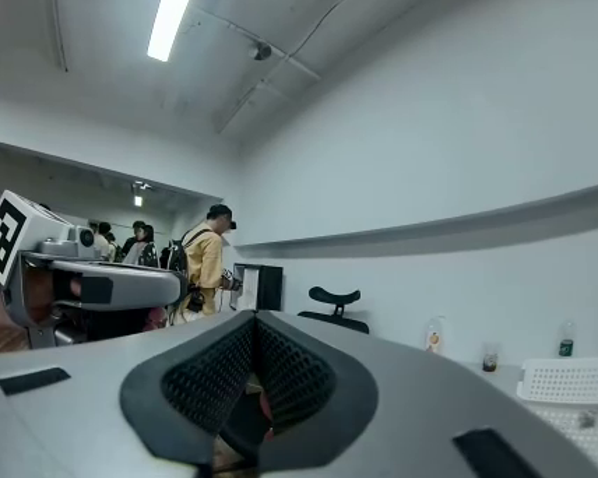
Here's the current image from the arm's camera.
[request] how far behind the point at [274, 144], depth-wise, is the point at [105, 190], in feet? No need to be exact. Tell me briefly.
[reply] 6 feet behind.
[request] Estimate depth: the point at [126, 200]. In feet, please. No need to be exact. Tell me briefly.
[reply] 15 feet or so.
[request] From where the camera stands, is the point at [320, 310] or the point at [166, 160] closer? Tell me briefly.
[reply] The point at [320, 310] is closest.
